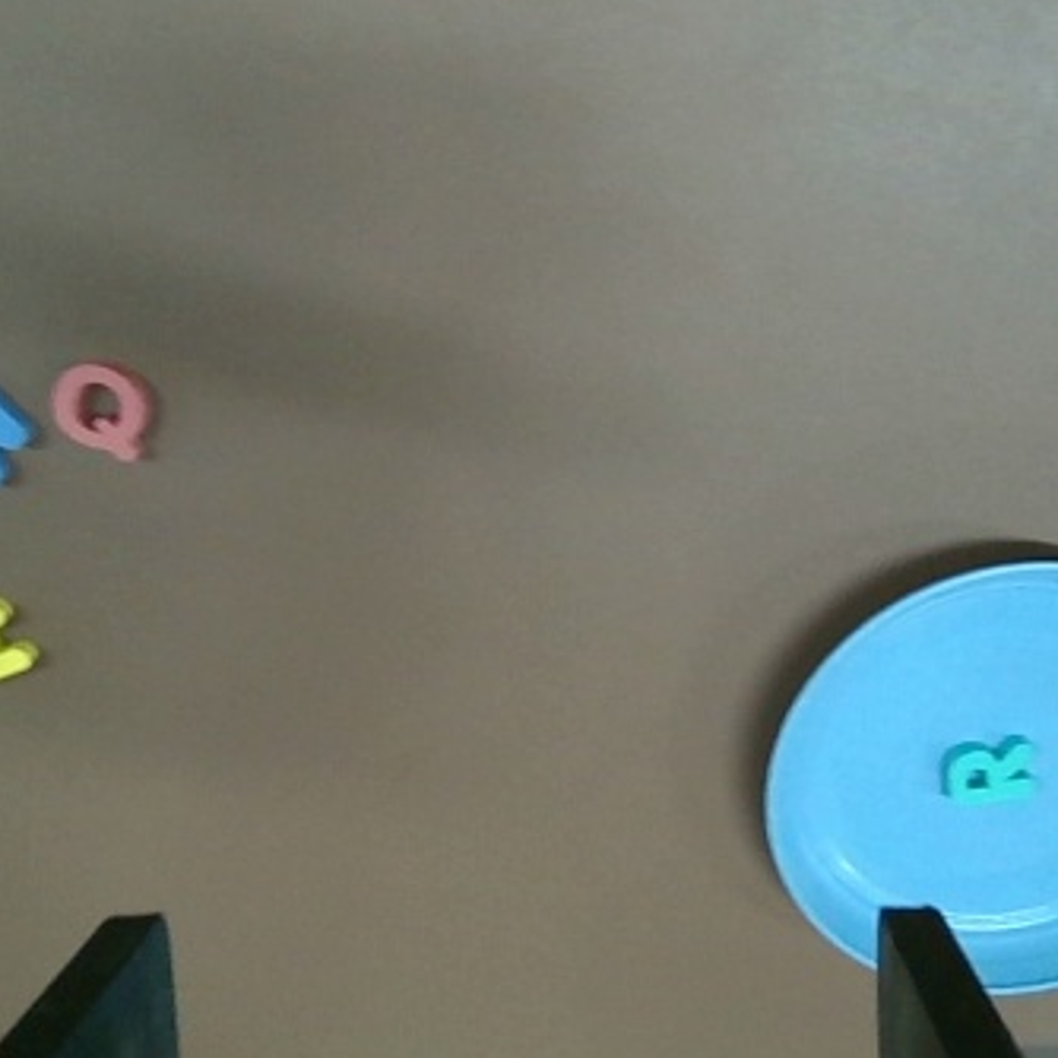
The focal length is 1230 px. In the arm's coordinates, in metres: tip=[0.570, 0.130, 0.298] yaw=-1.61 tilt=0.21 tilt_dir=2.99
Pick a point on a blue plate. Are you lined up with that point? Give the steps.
Blue plate: pixel (1021, 768)
Spot straight below the gripper: (590, 382)
Gap right in the image: about 0.172 m
Gap up in the image: about -0.160 m
Image right, in the arm's axes = (cos(yaw), sin(yaw)) = (cos(-1.61), sin(-1.61)) = (-0.039, -0.999)
Image up, in the arm's axes = (-sin(yaw), cos(yaw)) = (0.999, -0.039)
Move = gap right * image right + gap up * image up = 0.172 * (-0.039, -0.999) + (-0.160) * (0.999, -0.039) = (-0.167, -0.166) m
New position = tip + move = (0.570, 0.130) + (-0.167, -0.166) = (0.403, -0.036) m
Distance to move = sqrt((-0.167)^2 + (-0.166)^2) = 0.235 m
Lined up (within 0.02 m)? 0.235 >= 0.02, so no
